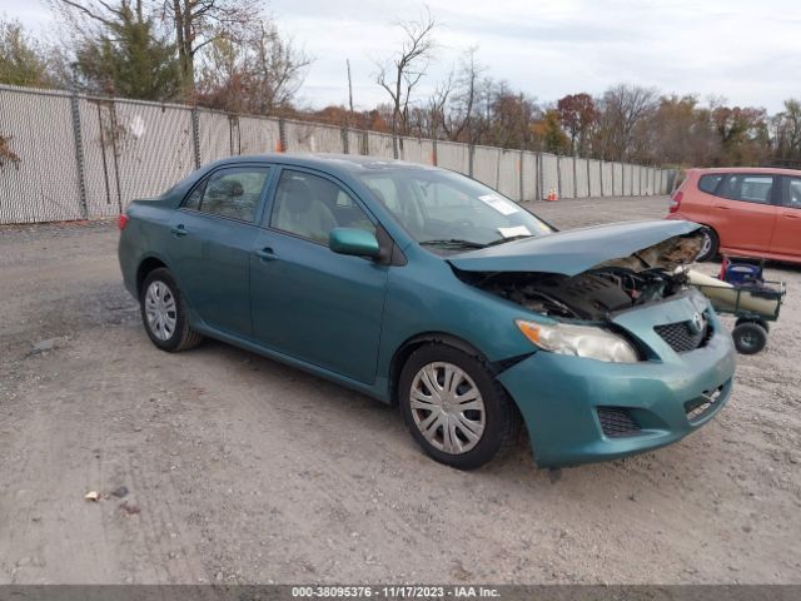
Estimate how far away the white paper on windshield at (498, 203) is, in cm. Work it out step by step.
Opposite edges: (478, 198), (519, 210)
Real size ≈ 29.8 cm
Size in pixels = √((519 - 478)² + (210 - 198)²) = 43 px
Focal length ≈ 640 px
Distance from the camera = focal length · real size / size in pixels = 640 · 29.8 / 43 = 443.5 cm
